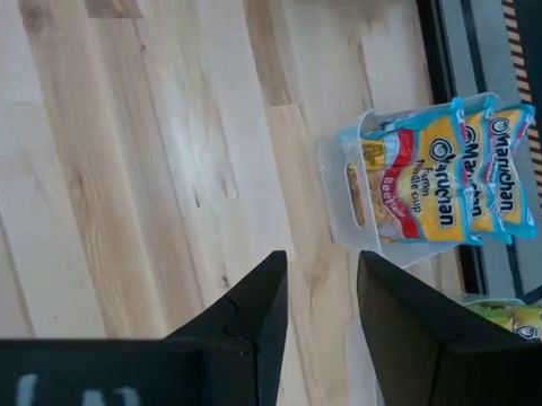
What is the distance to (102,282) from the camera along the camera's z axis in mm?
294

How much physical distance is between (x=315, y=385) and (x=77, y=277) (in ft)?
0.822

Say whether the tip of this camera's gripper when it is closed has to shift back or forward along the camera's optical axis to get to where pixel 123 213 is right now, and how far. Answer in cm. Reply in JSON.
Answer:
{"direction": "forward", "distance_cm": 19.2}

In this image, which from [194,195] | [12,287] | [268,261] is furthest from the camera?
[194,195]

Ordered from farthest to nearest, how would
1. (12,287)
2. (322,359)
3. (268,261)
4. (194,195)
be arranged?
(322,359) > (194,195) > (12,287) > (268,261)

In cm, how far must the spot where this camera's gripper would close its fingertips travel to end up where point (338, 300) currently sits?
29.7

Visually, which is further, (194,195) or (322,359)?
(322,359)

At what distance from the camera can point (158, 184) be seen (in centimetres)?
31.2

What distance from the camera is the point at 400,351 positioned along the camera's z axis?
72 mm

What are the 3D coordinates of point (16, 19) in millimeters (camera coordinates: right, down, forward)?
(-180, -130, 269)

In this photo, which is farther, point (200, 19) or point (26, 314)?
point (200, 19)

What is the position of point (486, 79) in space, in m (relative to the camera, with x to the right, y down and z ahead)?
(1.029, -0.592, 1.697)

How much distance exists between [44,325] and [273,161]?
8.98 inches

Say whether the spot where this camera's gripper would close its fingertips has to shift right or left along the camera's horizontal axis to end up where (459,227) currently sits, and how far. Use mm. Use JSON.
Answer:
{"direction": "right", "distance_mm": 154}

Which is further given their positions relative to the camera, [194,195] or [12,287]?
[194,195]

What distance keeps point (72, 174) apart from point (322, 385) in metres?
0.309

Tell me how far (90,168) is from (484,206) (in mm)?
344

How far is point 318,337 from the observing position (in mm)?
378

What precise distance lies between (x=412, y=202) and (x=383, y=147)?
0.059 meters

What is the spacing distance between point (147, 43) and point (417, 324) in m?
0.314

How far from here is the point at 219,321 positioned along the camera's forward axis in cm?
6.5

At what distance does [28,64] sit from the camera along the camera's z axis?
27.2 cm

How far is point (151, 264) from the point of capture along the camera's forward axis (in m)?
0.309

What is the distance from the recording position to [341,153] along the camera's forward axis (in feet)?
1.152

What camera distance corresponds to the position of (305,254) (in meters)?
0.372

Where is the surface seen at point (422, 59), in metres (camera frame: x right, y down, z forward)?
(0.187, -0.177, 0.441)

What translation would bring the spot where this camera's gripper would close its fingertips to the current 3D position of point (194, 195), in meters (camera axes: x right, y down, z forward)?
(-0.082, -0.025, 0.216)
